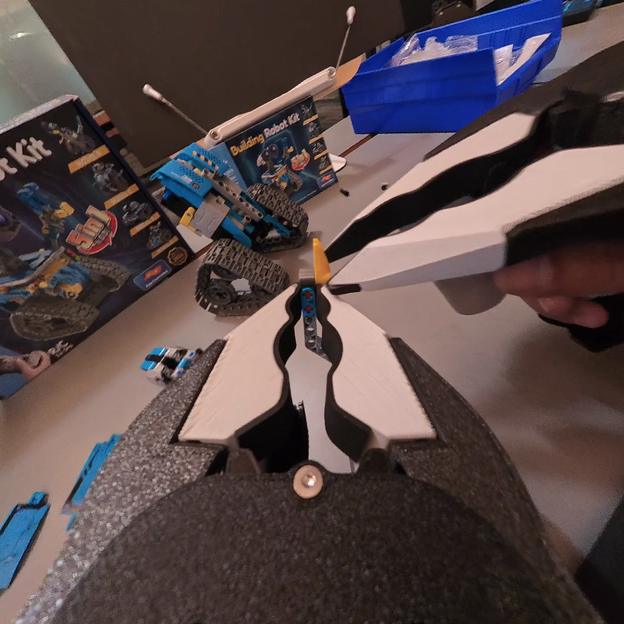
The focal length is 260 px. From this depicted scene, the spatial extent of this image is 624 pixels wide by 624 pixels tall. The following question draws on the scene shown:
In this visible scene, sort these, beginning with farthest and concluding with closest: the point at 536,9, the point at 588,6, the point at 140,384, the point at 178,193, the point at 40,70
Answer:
the point at 40,70 → the point at 588,6 → the point at 536,9 → the point at 140,384 → the point at 178,193

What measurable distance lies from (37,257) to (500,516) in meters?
0.457

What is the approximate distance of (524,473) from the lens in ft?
0.500

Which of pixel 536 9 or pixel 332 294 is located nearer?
pixel 332 294

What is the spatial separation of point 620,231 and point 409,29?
162.1 centimetres

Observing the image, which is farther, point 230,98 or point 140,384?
point 230,98

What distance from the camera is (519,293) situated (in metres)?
0.103

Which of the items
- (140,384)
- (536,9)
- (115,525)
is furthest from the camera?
(536,9)

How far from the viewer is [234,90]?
1.170 feet

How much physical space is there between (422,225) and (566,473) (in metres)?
0.167

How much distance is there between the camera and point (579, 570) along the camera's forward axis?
0.122m

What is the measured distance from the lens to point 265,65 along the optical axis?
1.176 ft

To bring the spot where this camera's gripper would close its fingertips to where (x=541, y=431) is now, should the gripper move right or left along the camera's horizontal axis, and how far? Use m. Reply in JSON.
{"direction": "right", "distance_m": 0.142}

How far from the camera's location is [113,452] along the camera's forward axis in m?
0.060

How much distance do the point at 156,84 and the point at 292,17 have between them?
0.668ft

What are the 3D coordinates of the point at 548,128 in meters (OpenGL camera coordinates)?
(0.097, 0.075, -0.107)

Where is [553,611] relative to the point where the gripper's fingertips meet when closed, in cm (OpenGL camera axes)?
(3.5, -5.8, 11.5)

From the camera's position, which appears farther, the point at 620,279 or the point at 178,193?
the point at 178,193

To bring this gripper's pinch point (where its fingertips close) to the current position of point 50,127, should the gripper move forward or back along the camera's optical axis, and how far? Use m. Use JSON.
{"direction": "forward", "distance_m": 0.119}

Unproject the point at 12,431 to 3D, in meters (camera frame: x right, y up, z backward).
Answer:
(-0.356, -0.142, -0.311)

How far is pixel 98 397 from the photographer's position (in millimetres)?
304

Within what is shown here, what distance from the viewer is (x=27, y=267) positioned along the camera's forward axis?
308mm

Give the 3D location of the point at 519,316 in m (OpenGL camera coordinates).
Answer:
(0.167, -0.004, -0.211)

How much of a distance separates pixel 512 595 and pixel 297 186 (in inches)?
18.48

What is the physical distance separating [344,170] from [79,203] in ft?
1.304

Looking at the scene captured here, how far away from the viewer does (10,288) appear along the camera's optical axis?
306mm

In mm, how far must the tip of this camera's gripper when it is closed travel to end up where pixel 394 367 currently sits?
81
